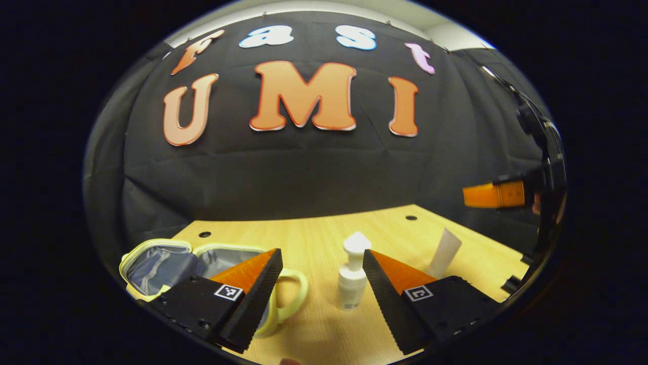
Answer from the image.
[INFO] the surface at x=388, y=225 to the surface at x=212, y=208 dist: 74.7cm
[INFO] the surface at x=304, y=124 depth from viewpoint: 54.0cm
[INFO] the surface at x=427, y=176-the surface at x=260, y=160 closer to camera: The surface at x=260, y=160
[INFO] the surface at x=388, y=225 depth (from camera): 60.0cm
[INFO] depth reading for the surface at x=271, y=206: 62.7cm
[INFO] lens-to-surface at x=212, y=208 distance: 57.6cm
[INFO] the surface at x=206, y=113 z distance from camera: 43.4cm
[INFO] d(the surface at x=260, y=160, the surface at x=206, y=113): 31.5cm
